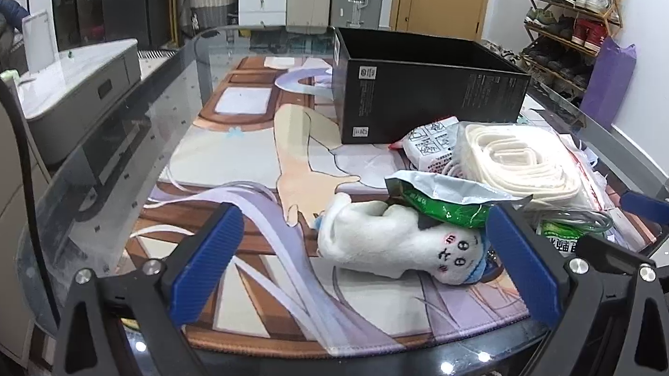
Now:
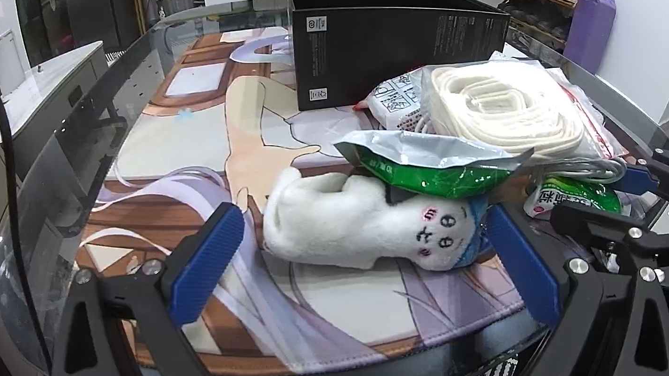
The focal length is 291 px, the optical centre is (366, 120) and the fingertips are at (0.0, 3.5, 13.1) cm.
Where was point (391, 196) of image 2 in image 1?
[421, 222]
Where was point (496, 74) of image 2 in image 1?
[516, 134]
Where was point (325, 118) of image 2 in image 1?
[364, 153]
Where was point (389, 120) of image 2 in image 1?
[422, 161]
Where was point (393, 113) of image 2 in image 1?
[425, 156]
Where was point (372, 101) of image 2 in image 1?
[407, 143]
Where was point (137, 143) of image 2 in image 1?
[190, 152]
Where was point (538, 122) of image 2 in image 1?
[545, 176]
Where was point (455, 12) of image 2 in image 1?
[483, 71]
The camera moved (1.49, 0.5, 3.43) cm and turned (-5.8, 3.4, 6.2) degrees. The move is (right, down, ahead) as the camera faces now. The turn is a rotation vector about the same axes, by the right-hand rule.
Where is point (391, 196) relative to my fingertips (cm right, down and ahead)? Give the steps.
Match in image 1: (421, 222)
Lens distortion: too large to triangulate
Depth by eye ≈ 11.2 cm
Right of the camera = (x - centre x) * depth / focal length = (391 - 366) * 11.2 / 291 = 1.0 cm
Down from the camera = (y - centre y) * depth / focal length = (196 - 120) * 11.2 / 291 = 2.9 cm
From the fingertips = (right, down, depth) - fingertips = (1.0, 2.9, 11.2) - (0.0, 3.5, 13.1) = (1.0, -0.6, -1.9) cm
Between the fingers? yes
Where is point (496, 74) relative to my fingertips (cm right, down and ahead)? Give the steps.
Match in image 1: (516, 134)
Lens distortion: too large to triangulate
Depth by eye ≈ 14.4 cm
Right of the camera ≈ 7.0 cm
Down from the camera ≈ -2.5 cm
From the fingertips = (right, down, depth) - fingertips = (7.0, -2.5, 14.4) - (0.0, 3.5, 13.1) = (7.0, -6.0, 1.3) cm
Between the fingers? no
